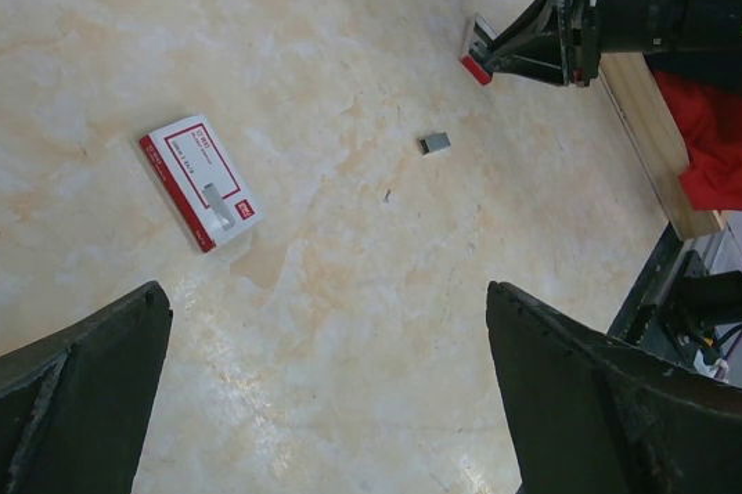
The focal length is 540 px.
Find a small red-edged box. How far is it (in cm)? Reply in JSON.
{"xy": [190, 161], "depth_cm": 28.6}
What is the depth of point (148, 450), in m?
0.247
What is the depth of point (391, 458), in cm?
33.2
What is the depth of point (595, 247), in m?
0.582
